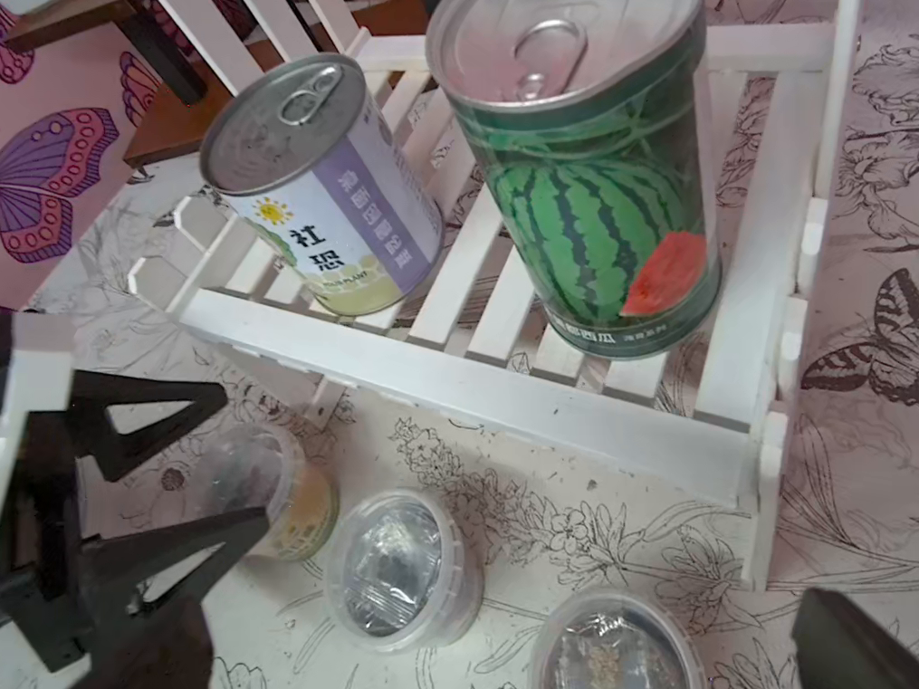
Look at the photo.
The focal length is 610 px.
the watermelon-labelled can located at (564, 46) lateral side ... Right.
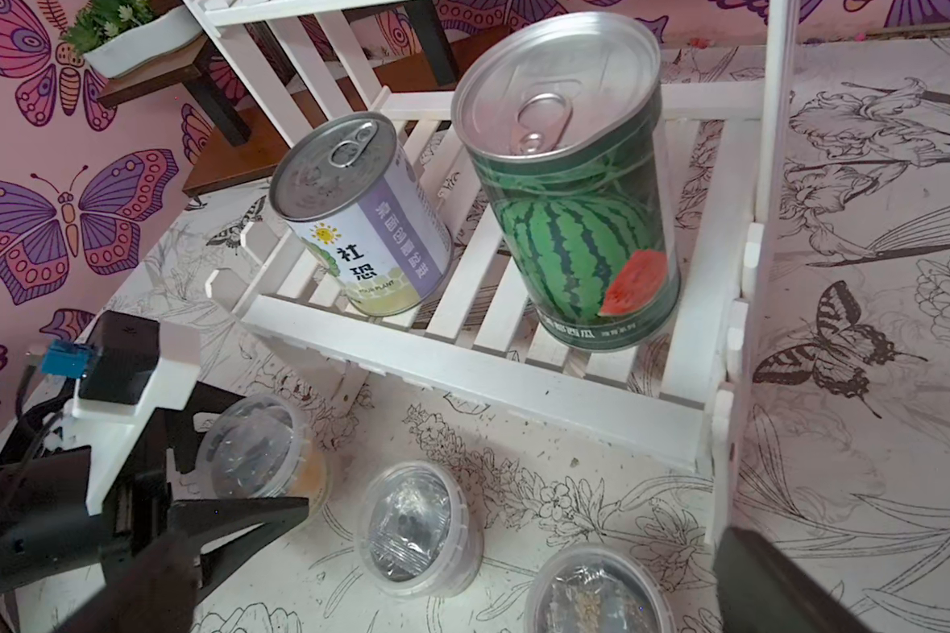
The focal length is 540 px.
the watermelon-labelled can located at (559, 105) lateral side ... Right.
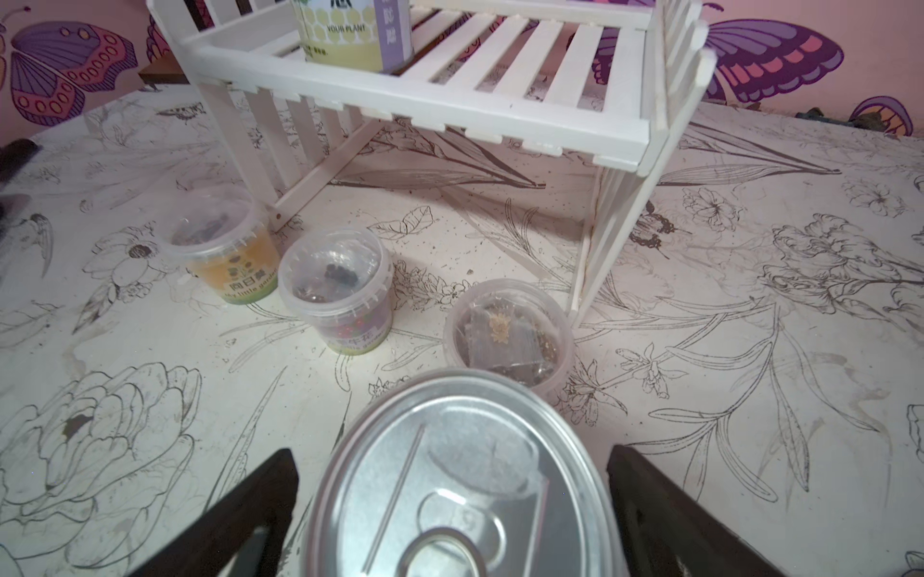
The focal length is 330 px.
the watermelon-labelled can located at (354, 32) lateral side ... Left.
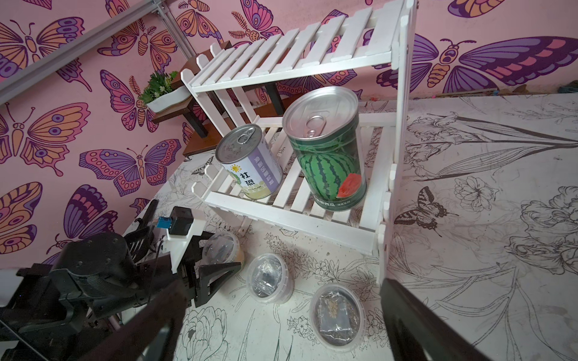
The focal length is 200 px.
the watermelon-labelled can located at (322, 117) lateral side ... Right.
